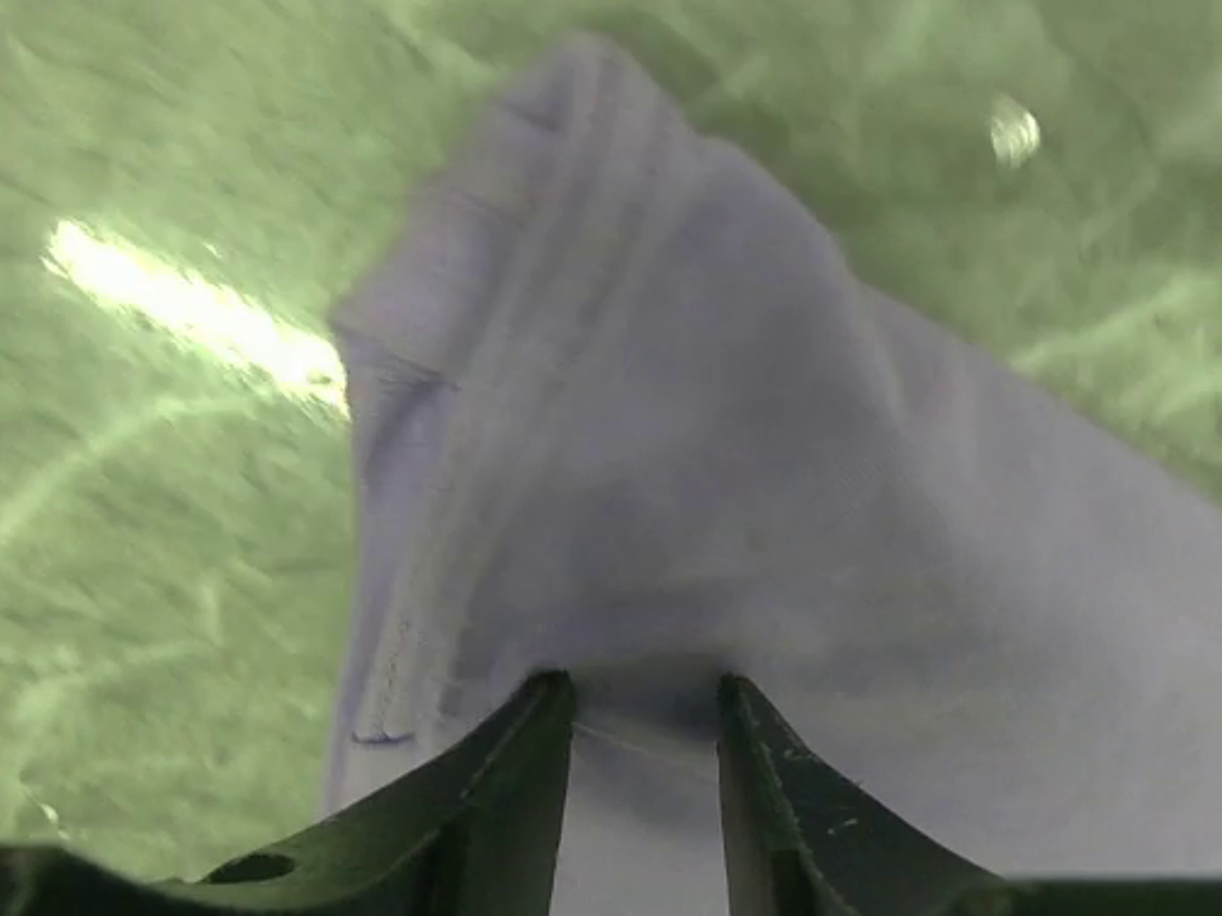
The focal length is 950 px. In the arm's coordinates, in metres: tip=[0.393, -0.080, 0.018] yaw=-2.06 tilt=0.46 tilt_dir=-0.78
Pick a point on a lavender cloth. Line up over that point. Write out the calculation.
Lavender cloth: at (666, 455)
Where the gripper would land: (637, 687)
Offset right in the image ~ 0.004 m
Offset up in the image ~ 0.039 m
Image right, in the arm's axes = (cos(yaw), sin(yaw)) = (cos(-2.06), sin(-2.06)) = (-0.470, -0.883)
Image up, in the arm's axes = (-sin(yaw), cos(yaw)) = (0.883, -0.470)
Move = offset right * image right + offset up * image up = 0.004 * (-0.470, -0.883) + 0.039 * (0.883, -0.470) = (0.033, -0.022) m
Goal = tip + move = (0.393, -0.080) + (0.033, -0.022) = (0.426, -0.102) m
Distance to move = sqrt(0.033**2 + (-0.022)**2) = 0.040 m
Lined up to begin with (within 0.02 m)? 0.040 >= 0.02, so no
